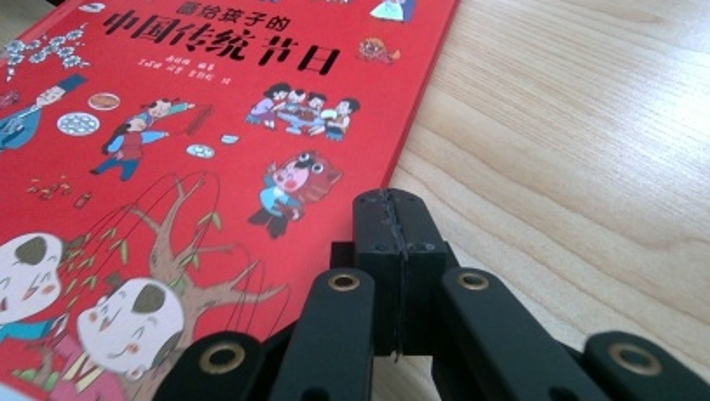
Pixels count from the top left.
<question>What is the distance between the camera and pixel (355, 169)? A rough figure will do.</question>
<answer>Approx. 0.12 meters.</answer>
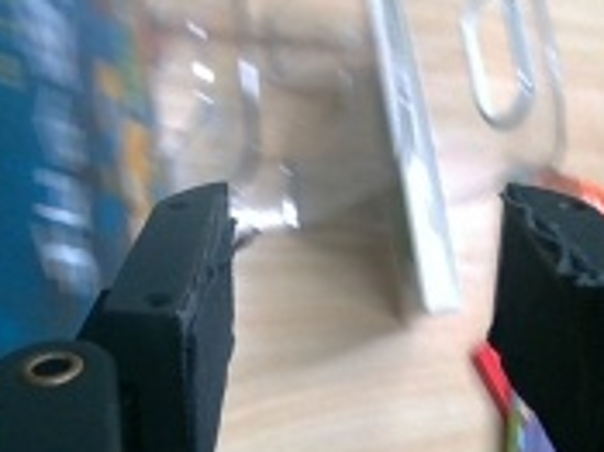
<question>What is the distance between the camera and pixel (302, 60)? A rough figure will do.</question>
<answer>Approx. 0.49 meters.</answer>
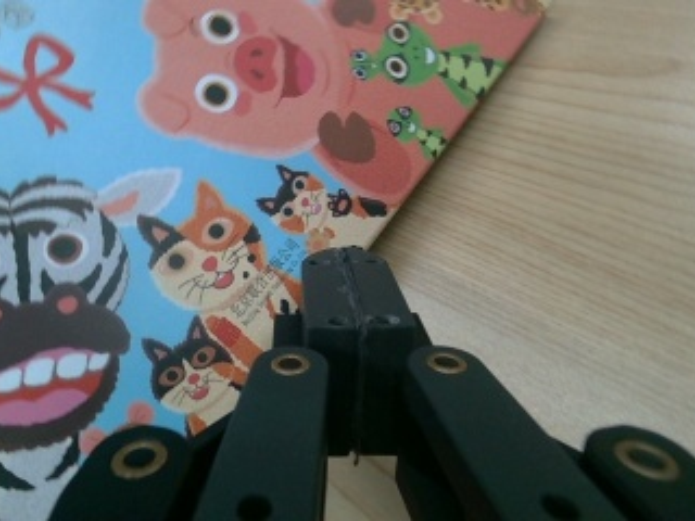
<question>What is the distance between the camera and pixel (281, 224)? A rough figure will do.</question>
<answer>Approx. 0.10 meters.</answer>
